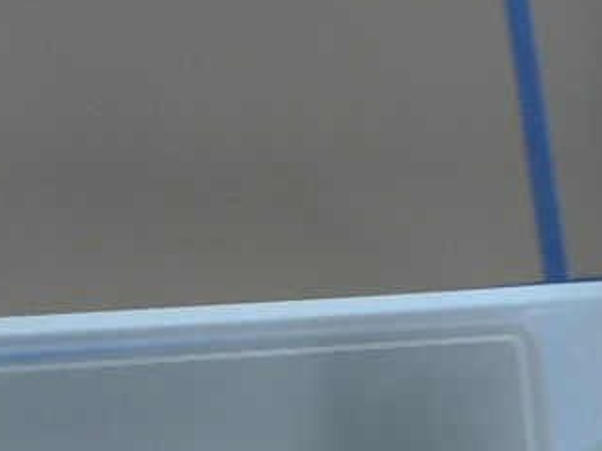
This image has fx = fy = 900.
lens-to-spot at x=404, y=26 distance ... 13.2 inches
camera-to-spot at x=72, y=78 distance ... 13.3 inches
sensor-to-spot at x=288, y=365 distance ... 12.8 inches
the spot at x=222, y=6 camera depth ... 13.3 inches
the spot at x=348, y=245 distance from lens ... 12.9 inches
